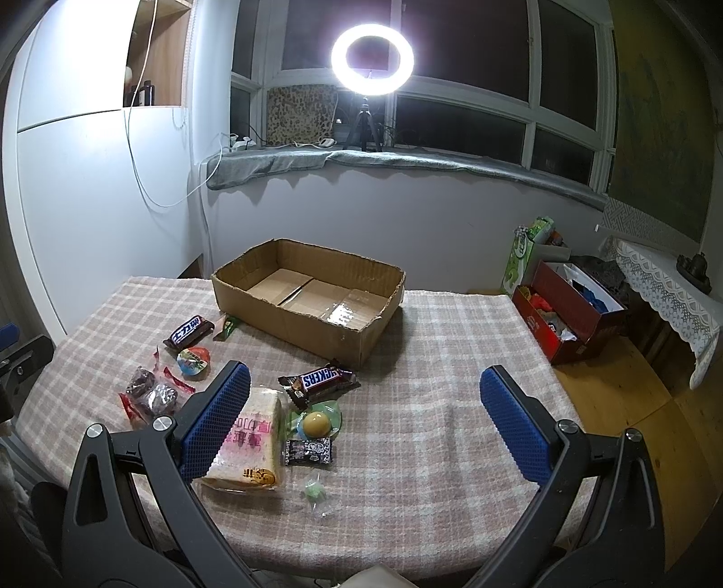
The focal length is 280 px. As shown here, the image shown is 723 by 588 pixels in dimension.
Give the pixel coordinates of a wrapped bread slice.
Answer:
(249, 443)

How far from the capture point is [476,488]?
18.9 cm

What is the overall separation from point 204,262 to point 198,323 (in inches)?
26.30

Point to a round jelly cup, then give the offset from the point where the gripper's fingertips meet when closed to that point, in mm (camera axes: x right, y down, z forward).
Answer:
(193, 361), offset (-208, 55, 158)

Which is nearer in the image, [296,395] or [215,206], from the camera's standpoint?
[296,395]

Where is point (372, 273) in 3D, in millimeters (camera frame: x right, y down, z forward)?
(16, -20, 446)

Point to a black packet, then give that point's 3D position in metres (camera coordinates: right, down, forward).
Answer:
(307, 452), at (-0.049, 0.150, 0.215)

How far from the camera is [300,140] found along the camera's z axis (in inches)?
50.24

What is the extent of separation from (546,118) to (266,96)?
5.479 ft

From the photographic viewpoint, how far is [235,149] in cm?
94.5

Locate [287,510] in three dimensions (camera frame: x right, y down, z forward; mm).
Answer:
(-63, 188, 171)

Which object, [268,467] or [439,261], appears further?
[439,261]

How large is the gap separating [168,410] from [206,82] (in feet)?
3.254

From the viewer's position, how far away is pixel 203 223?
2.704ft

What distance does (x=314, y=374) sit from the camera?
285 mm

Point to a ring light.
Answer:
[372,59]

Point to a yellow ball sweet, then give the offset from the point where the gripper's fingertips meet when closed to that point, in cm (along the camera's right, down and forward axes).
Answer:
(315,424), offset (-4.5, 9.3, 10.7)

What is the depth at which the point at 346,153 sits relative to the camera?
29.29 inches

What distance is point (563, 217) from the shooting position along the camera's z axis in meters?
0.826

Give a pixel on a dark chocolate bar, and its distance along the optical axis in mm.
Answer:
[189, 331], 328 mm

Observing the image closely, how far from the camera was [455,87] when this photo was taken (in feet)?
3.956

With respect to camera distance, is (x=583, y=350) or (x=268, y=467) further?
(x=583, y=350)

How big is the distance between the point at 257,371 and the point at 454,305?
0.322 meters
